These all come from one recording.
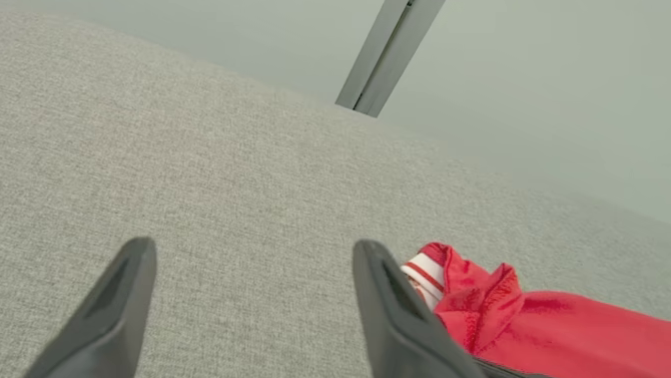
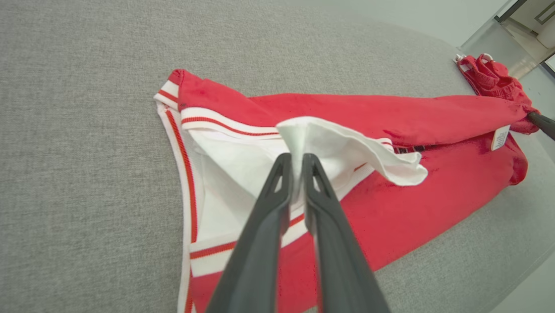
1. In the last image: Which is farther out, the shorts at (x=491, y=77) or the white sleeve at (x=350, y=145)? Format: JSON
{"result": "shorts"}
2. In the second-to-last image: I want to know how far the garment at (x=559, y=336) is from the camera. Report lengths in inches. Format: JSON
{"result_in": 10.2}
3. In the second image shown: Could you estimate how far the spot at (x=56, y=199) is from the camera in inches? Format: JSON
{"result_in": 5.5}
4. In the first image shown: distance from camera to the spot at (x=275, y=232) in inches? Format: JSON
{"result_in": 10.8}
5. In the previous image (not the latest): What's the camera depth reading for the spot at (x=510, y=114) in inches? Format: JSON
{"result_in": 33.1}
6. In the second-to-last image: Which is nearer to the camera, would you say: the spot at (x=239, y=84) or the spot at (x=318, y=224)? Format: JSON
{"result": "spot at (x=318, y=224)"}
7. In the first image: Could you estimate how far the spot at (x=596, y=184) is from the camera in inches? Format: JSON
{"result_in": 36.9}
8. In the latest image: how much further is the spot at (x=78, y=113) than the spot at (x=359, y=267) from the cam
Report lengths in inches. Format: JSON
{"result_in": 4.1}
